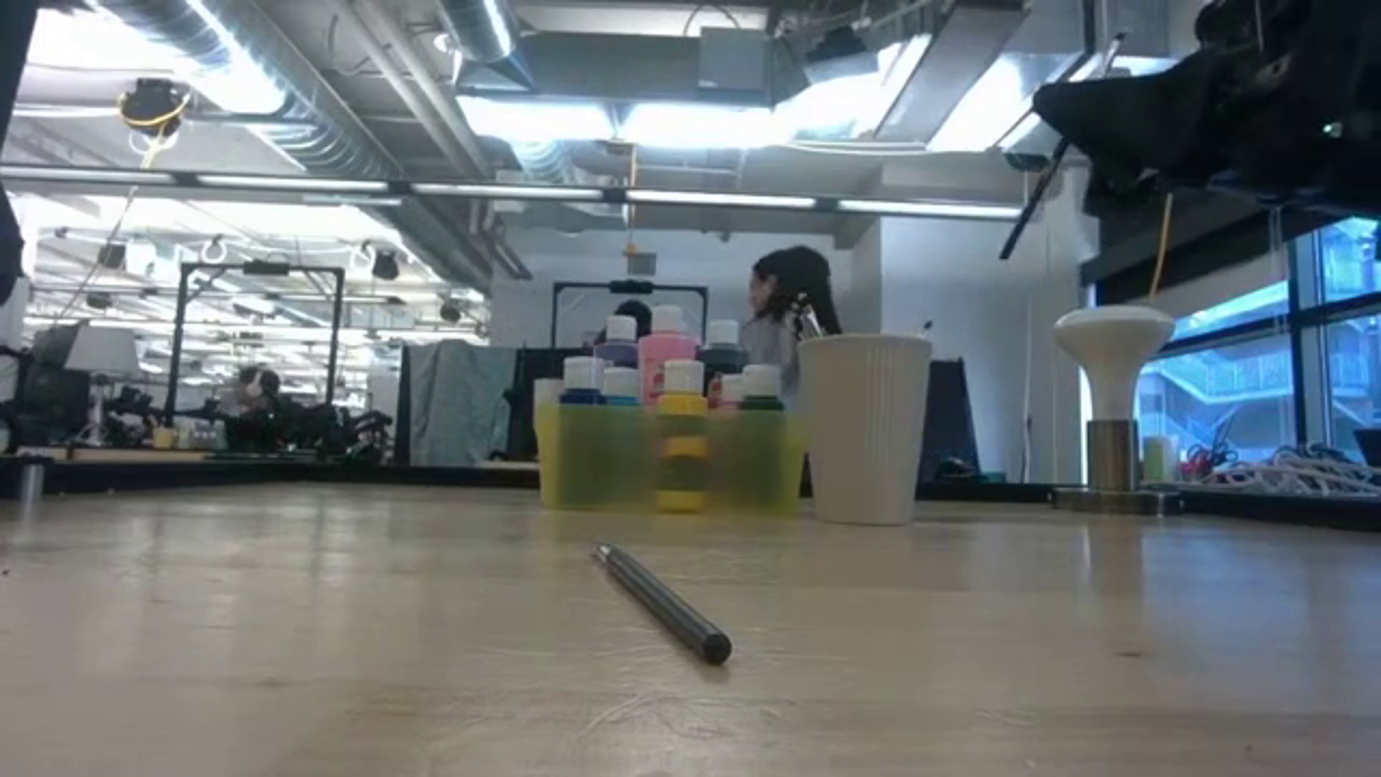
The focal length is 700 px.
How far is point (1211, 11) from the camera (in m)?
0.40
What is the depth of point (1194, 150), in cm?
36.6
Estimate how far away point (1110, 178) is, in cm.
41.3
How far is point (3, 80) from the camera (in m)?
0.40
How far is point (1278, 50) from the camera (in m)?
0.36
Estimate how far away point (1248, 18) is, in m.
0.37
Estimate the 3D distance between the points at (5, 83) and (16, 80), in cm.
0.7
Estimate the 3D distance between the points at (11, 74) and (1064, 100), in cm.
59.2
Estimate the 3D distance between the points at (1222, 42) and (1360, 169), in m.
0.10
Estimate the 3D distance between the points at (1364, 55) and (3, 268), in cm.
75.4
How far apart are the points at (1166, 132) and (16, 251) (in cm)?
63.9
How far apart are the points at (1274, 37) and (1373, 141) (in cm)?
7.1
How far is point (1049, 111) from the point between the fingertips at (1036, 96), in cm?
1.2
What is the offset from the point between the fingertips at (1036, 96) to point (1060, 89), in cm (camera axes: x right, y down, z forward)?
0.9, 0.0, -0.9
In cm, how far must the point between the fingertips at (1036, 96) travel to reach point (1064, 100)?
1.6
